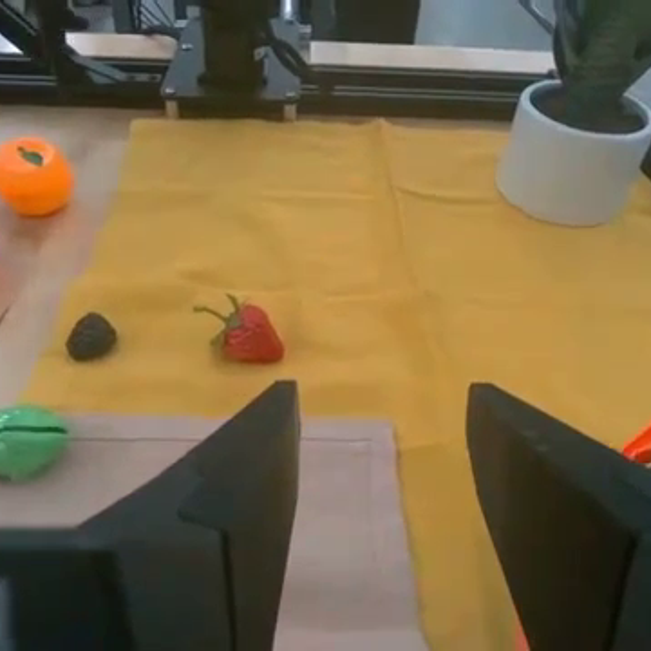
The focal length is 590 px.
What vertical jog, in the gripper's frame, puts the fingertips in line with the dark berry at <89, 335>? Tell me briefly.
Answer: It's 6.4 cm down.
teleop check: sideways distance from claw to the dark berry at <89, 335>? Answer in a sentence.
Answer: With respect to the gripper tips, the lateral displacement of the dark berry at <89, 335> is 13.5 cm to the left.
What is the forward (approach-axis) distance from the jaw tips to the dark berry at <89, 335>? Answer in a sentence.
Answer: Measured along the approach axis, the fingertips are short of the dark berry at <89, 335> by 20.4 cm.
